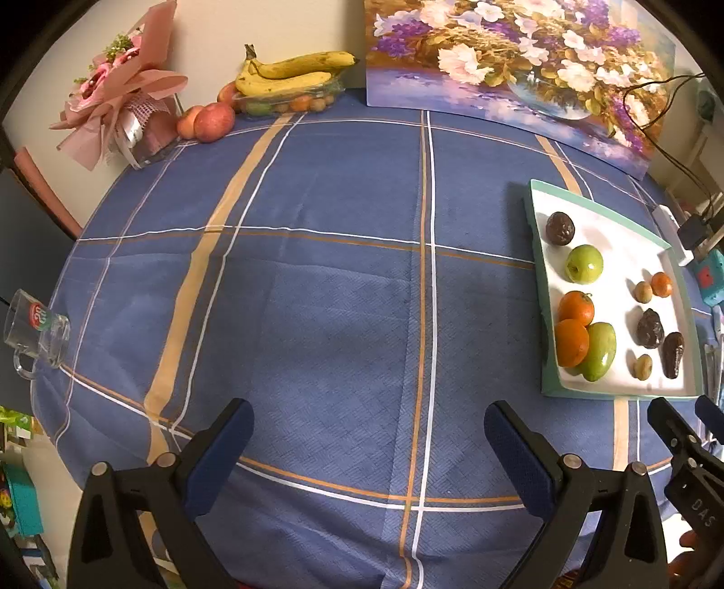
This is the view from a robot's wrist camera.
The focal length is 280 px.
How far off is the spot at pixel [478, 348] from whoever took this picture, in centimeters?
about 20.4 cm
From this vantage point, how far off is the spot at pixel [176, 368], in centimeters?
about 20.5 cm
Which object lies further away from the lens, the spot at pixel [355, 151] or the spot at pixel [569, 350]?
the spot at pixel [355, 151]
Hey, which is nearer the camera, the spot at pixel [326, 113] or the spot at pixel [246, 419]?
the spot at pixel [246, 419]
